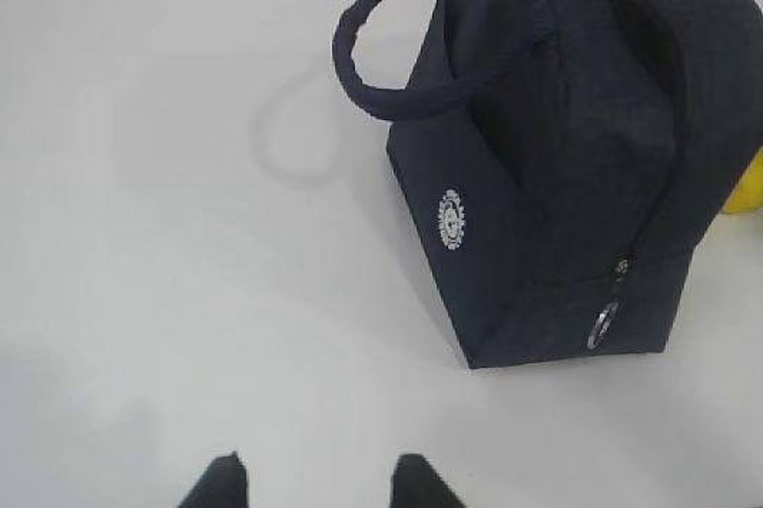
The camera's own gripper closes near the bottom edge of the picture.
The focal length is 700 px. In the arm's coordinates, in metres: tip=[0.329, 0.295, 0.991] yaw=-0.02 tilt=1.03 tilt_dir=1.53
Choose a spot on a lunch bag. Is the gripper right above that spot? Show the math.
Lunch bag: at (563, 186)
Where the gripper would land: below the image
Offset right in the image ≈ 0.119 m
Offset up in the image ≈ 0.201 m
Image right, in the arm's axes = (cos(yaw), sin(yaw)) = (cos(-0.02), sin(-0.02)) = (1.000, -0.020)
Image up, in the arm's axes = (-sin(yaw), cos(yaw)) = (0.020, 1.000)
Move = offset right · image right + offset up · image up = 0.119 · (1.000, -0.020) + 0.201 · (0.020, 1.000) = (0.123, 0.199) m
New position = tip + move = (0.329, 0.295) + (0.123, 0.199) = (0.452, 0.494) m
Distance to move = √(0.123² + 0.199²) = 0.234 m
Lined up (within 0.02 m)? 0.234 ≥ 0.02, so no
